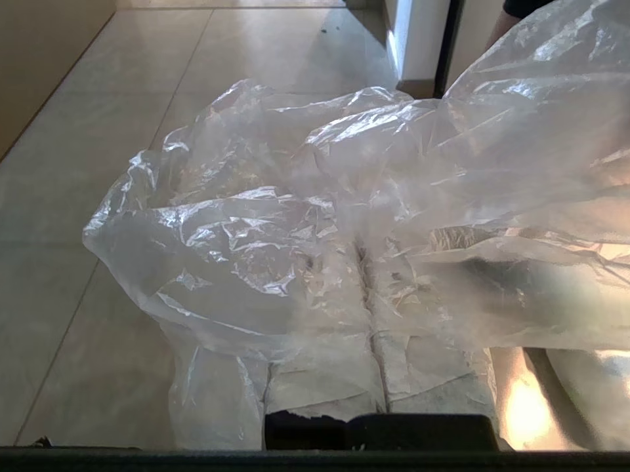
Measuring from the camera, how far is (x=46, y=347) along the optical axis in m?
0.79

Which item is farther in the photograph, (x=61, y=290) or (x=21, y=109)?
(x=21, y=109)

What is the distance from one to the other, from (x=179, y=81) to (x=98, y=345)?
2.982 ft

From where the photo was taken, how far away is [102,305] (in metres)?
0.84

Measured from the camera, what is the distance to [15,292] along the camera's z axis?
87.0 centimetres

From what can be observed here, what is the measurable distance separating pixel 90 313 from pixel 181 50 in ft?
3.43

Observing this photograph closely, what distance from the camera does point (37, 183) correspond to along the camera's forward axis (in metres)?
1.08

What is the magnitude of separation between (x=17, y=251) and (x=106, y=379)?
412 millimetres

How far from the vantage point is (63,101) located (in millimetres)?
1312

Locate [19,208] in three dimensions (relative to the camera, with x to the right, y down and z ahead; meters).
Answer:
(-0.717, -0.067, 1.025)

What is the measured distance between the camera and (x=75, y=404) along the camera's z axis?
0.72 meters

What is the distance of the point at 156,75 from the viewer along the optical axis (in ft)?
4.55

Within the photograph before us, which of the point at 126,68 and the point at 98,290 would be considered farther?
the point at 126,68

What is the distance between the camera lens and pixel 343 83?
1.32 metres

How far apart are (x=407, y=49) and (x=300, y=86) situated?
351mm

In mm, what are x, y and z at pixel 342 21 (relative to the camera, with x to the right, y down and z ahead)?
(104, -810, 1598)

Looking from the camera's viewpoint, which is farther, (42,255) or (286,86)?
(286,86)

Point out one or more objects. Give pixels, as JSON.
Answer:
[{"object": "clear crinkled trash bag", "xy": [304, 196]}]
